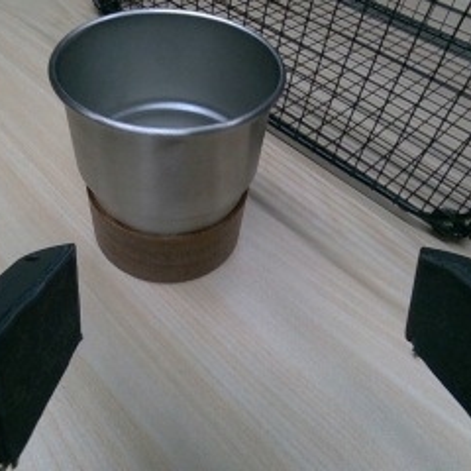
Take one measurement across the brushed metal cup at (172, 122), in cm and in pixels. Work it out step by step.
Actual size ≈ 6.9 cm
Opposite edges: (51, 83), (258, 150)
Size in the image = √((258 - 51)² + (150 - 83)²) = 218 px
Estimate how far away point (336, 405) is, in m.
0.158
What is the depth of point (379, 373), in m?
0.167
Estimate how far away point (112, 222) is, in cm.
16.5
